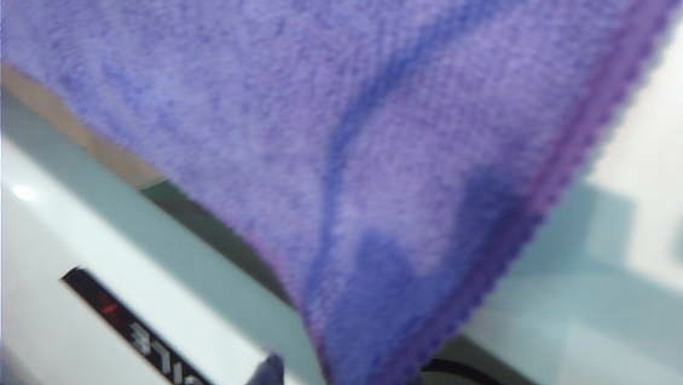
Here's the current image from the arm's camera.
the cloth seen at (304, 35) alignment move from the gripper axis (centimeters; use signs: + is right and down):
-1, -5
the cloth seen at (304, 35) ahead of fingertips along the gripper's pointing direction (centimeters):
3
